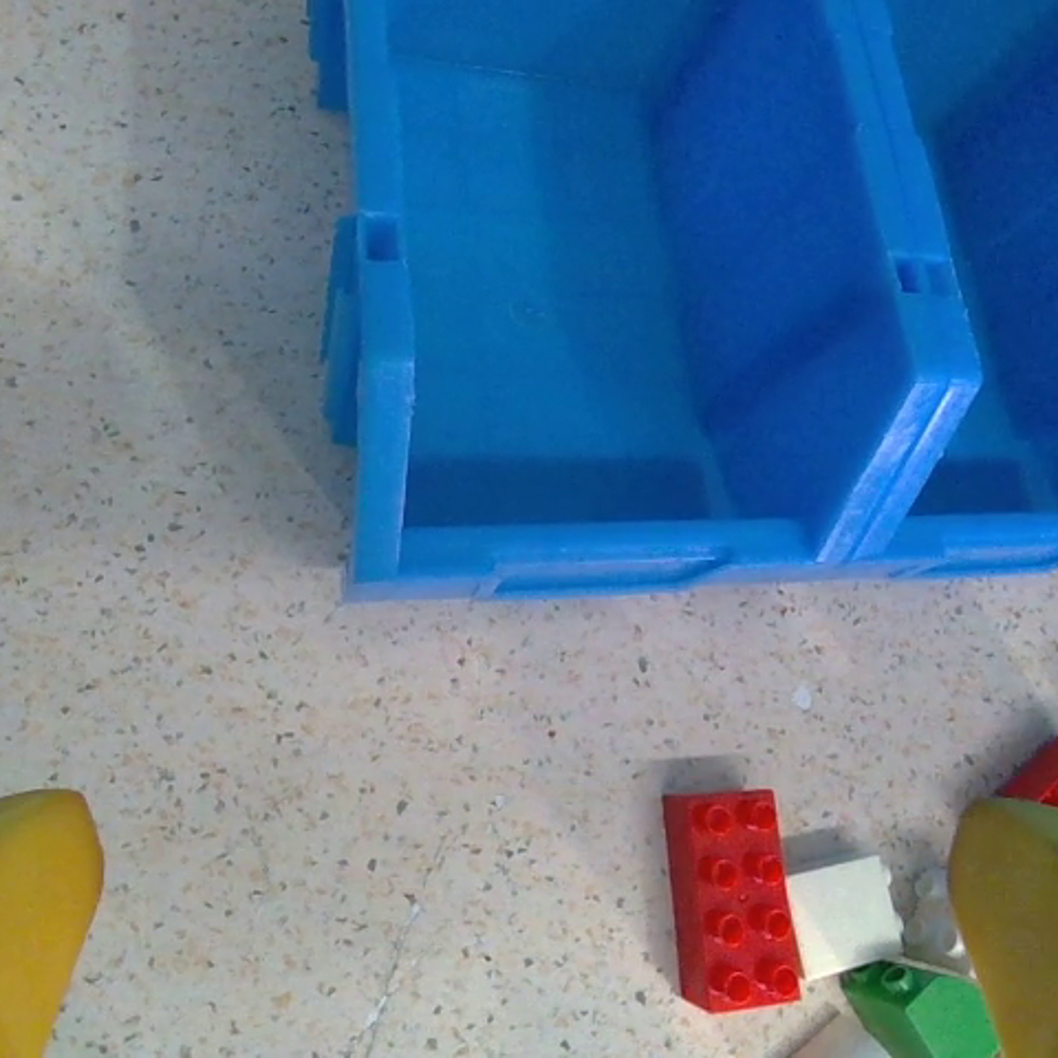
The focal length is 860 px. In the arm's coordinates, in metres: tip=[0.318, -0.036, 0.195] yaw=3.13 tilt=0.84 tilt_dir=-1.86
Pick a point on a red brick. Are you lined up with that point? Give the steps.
Red brick: at (730, 895)
Going straight down, the gripper lands at: (351, 823)
Error right in the image ≈ 0.116 m
Error up in the image ≈ -0.021 m
Image right, in the arm's axes = (cos(yaw), sin(yaw)) = (cos(3.13), sin(3.13)) = (-1.000, 0.012)
Image up, in the arm's axes = (-sin(yaw), cos(yaw)) = (-0.012, -1.000)
Move = error right × image right + error up × image up = 0.116 × (-1.000, 0.012) + (-0.021) × (-0.012, -1.000) = (-0.116, 0.022) m
Target = tip + move = (0.318, -0.036) + (-0.116, 0.022) = (0.202, -0.014) m
Length of the move = √((-0.116)² + 0.022²) = 0.118 m
Lined up (within 0.02 m)? 0.118 ≥ 0.02, so no
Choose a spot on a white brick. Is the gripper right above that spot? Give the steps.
White brick: at (840, 918)
Going straight down, the gripper lands at: (351, 823)
Error right in the image ≈ 0.157 m
Error up in the image ≈ -0.028 m
Image right, in the arm's axes = (cos(yaw), sin(yaw)) = (cos(3.13), sin(3.13)) = (-1.000, 0.012)
Image up, in the arm's axes = (-sin(yaw), cos(yaw)) = (-0.012, -1.000)
Move = error right × image right + error up × image up = 0.157 × (-1.000, 0.012) + (-0.028) × (-0.012, -1.000) = (-0.157, 0.030) m
Target = tip + move = (0.318, -0.036) + (-0.157, 0.030) = (0.161, -0.006) m
Length of the move = √((-0.157)² + 0.030²) = 0.160 m
Lined up (within 0.02 m)? 0.160 ≥ 0.02, so no
